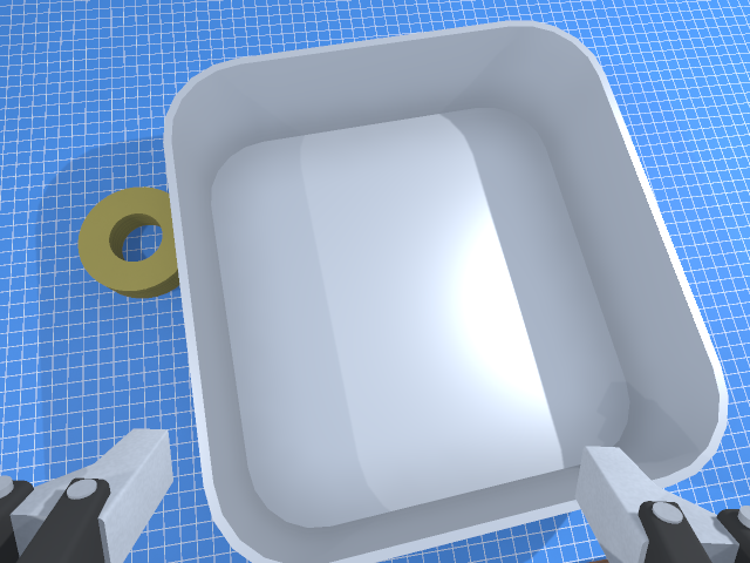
Euclidean distance to the bin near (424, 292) from fingertips = 219 millimetres
gripper advance to level with the roll of tape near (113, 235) = 208 millimetres
jaw tip to point (43, 467) distance = 267 millimetres
